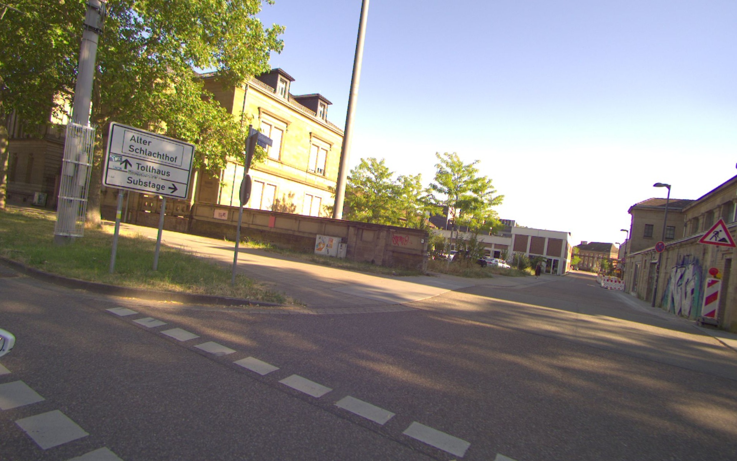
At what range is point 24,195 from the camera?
3244 centimetres

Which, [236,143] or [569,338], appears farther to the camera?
[236,143]

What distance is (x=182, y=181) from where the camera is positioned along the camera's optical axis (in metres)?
8.34

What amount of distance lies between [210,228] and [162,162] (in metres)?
13.4

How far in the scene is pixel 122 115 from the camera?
15212mm

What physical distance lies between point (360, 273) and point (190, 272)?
521 cm

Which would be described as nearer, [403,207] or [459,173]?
[459,173]

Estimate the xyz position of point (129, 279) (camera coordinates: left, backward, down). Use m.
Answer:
(4.61, -7.25, 0.71)

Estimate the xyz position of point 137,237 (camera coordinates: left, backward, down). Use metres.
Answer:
(9.30, -15.12, -0.13)

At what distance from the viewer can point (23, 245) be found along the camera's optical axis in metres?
9.74

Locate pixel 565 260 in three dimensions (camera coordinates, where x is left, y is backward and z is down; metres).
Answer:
(-32.78, -63.43, 3.12)

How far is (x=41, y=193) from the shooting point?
31023 millimetres

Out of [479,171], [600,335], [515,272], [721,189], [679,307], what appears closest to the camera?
[600,335]

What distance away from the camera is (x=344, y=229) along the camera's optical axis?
16543 mm

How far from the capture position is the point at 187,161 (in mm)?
8386

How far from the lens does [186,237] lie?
19052 millimetres

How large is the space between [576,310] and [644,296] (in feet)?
69.4

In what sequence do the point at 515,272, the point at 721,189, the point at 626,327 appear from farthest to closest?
the point at 515,272 → the point at 721,189 → the point at 626,327

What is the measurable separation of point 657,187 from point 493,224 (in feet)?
30.4

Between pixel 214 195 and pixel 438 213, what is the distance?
1631 cm

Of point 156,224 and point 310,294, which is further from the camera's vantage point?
point 156,224

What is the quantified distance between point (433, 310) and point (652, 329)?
5.25 meters

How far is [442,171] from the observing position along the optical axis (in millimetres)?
22427
